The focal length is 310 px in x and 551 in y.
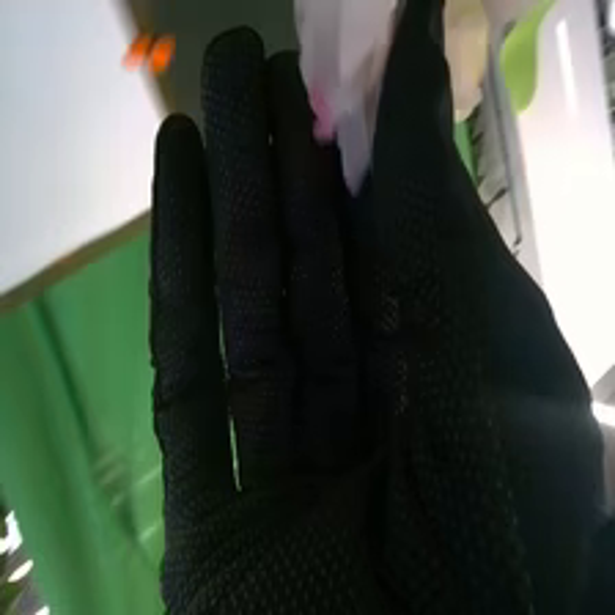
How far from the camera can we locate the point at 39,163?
0.207 meters

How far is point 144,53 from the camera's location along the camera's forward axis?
179 millimetres

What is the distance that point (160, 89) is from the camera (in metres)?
0.209

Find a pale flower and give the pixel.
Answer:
(336, 48)

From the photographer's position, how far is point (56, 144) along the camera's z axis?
200mm

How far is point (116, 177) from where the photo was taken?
0.276m

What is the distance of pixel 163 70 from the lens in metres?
0.196

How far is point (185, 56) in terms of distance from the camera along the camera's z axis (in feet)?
0.649
